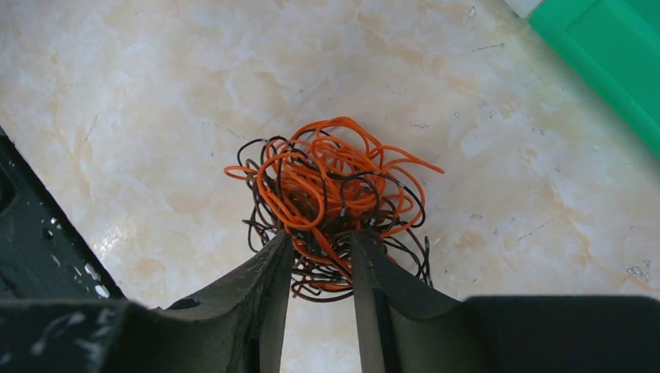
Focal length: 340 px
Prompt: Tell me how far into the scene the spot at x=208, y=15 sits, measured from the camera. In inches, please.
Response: The spot at x=208, y=15 sits about 8.8 in away.

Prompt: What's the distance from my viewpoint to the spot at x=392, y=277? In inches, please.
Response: 3.6 in or so.

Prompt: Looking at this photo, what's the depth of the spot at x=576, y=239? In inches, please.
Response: Roughly 7.3 in.

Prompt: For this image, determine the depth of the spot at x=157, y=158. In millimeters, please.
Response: I'd estimate 234 mm.

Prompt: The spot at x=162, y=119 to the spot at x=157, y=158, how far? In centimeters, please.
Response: Around 2.7 cm.

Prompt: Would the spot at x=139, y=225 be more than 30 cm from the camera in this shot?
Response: no

